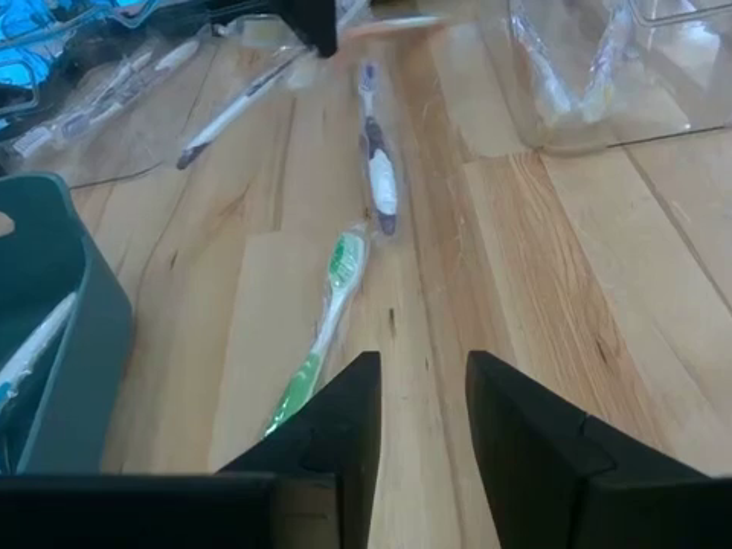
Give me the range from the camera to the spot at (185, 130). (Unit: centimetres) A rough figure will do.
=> 40 cm
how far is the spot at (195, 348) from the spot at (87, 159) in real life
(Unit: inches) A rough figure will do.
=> 10 in
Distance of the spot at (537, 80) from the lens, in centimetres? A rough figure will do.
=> 30 cm
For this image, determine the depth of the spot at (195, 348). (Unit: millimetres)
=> 245 mm
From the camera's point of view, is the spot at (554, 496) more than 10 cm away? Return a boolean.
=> false
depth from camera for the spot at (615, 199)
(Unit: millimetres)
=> 246 mm
